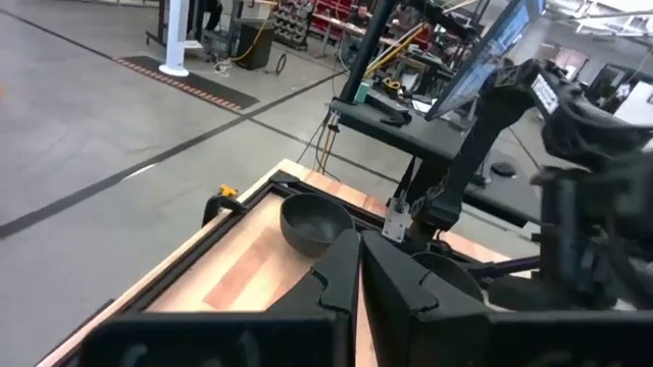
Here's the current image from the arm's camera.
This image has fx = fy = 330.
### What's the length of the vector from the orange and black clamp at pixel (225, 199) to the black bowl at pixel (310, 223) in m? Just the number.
0.180

